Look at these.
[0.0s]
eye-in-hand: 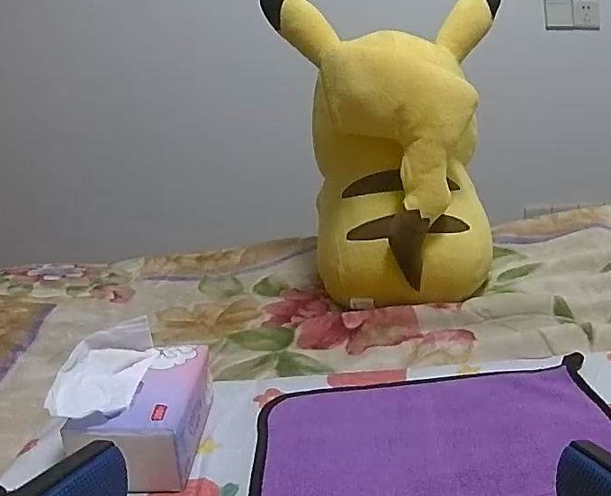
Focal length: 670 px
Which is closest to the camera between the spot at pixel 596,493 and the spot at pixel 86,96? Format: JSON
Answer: {"answer": "spot at pixel 596,493"}
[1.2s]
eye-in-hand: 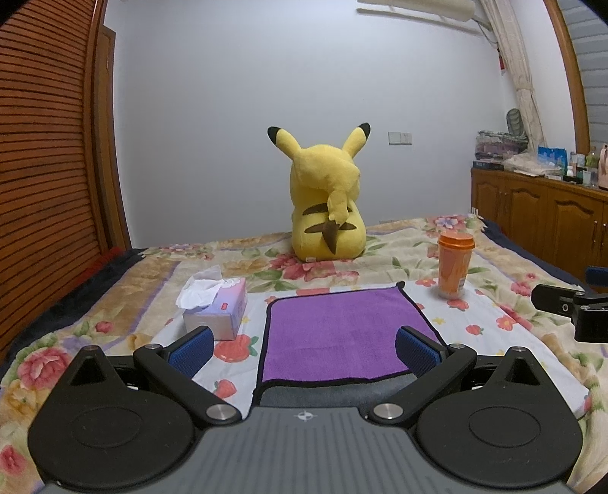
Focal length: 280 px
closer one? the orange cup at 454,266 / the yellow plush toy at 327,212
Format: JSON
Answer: {"answer": "orange cup"}
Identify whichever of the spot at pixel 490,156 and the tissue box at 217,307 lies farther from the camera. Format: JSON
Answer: {"answer": "spot at pixel 490,156"}
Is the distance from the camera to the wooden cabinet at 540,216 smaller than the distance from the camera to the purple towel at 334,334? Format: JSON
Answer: {"answer": false}
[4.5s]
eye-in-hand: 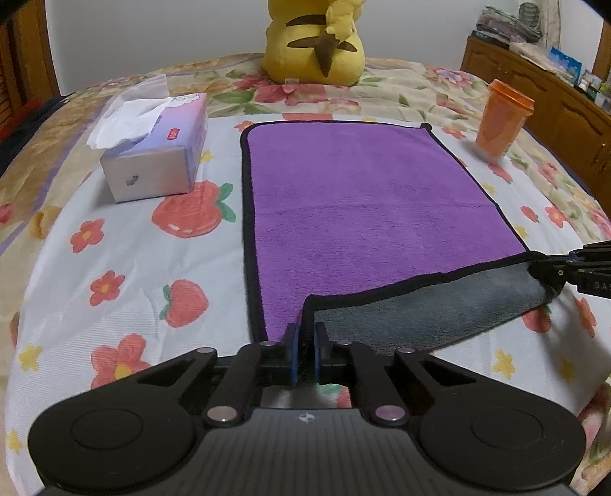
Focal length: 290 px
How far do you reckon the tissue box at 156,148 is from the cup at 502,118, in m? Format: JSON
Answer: {"answer_m": 0.46}
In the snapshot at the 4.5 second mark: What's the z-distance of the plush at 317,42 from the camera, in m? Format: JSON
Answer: {"answer_m": 0.44}
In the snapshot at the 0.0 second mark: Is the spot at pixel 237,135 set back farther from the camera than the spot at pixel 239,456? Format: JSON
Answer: {"answer": true}
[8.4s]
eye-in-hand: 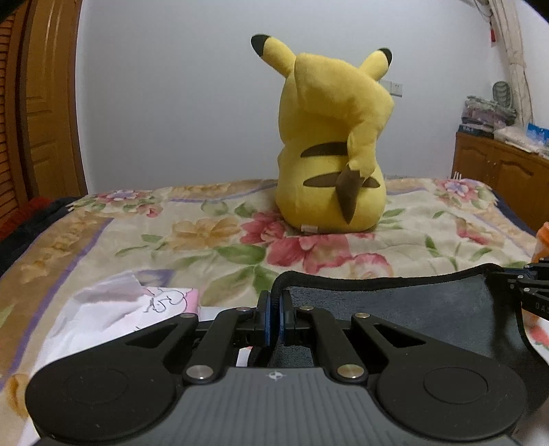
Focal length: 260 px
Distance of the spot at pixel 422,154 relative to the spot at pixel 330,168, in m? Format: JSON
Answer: {"answer_m": 1.43}
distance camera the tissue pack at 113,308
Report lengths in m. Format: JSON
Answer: {"answer_m": 0.17}
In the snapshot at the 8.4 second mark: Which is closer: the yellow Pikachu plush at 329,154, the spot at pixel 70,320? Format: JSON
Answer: {"answer": "spot at pixel 70,320"}
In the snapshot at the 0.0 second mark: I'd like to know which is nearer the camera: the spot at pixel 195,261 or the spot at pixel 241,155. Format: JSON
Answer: {"answer": "spot at pixel 195,261"}
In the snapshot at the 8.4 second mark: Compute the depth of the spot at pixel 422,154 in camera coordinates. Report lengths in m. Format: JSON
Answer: {"answer_m": 1.47}
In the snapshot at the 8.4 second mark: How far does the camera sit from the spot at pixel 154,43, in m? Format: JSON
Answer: {"answer_m": 1.01}
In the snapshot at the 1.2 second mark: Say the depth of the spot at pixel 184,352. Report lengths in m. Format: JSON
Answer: {"answer_m": 0.11}
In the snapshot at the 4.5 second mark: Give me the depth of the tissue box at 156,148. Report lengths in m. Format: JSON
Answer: {"answer_m": 0.21}
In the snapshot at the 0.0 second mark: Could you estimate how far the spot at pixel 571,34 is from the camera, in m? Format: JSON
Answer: {"answer_m": 1.76}
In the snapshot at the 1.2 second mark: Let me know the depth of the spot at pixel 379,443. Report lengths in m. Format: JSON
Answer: {"answer_m": 0.05}
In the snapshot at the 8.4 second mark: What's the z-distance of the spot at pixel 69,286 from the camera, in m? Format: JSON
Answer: {"answer_m": 0.29}
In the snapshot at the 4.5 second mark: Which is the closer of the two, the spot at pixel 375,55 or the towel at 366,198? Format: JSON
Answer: {"answer": "towel at 366,198"}
